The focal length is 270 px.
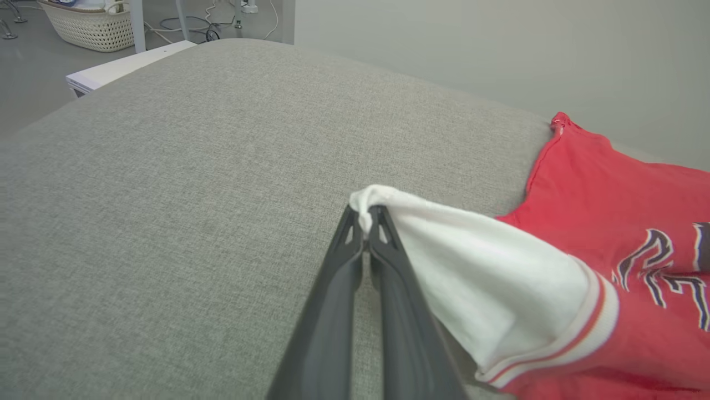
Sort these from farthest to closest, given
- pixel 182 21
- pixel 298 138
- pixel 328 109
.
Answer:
pixel 182 21 > pixel 328 109 > pixel 298 138

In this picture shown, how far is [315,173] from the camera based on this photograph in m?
0.206

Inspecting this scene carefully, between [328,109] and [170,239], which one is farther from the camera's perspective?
[328,109]

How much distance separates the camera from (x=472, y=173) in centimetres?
23.8

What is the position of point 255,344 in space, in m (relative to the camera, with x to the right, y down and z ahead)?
(-0.049, 0.076, 0.131)

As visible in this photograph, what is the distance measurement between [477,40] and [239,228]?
1.975ft

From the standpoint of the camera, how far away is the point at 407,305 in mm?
66

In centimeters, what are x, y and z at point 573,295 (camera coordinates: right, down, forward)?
(8.5, 4.1, 10.3)

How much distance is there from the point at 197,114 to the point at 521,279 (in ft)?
0.867

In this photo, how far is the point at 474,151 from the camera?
26.1 cm

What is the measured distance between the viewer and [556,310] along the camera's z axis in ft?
0.337

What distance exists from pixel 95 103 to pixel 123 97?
0.97 inches

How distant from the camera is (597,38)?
0.491 meters

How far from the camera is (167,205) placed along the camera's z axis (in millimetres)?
170

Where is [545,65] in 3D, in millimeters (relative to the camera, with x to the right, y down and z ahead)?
(392, -258, 545)

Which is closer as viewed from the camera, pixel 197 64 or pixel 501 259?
pixel 501 259

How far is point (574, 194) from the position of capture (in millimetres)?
242

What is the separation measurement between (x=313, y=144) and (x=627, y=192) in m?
0.299

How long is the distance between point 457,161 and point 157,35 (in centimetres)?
152.8

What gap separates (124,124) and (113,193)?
0.081 metres

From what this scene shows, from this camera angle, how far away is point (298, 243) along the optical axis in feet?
0.548

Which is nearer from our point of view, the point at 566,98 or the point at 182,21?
the point at 566,98

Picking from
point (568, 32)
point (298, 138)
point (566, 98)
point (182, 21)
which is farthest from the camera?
point (182, 21)
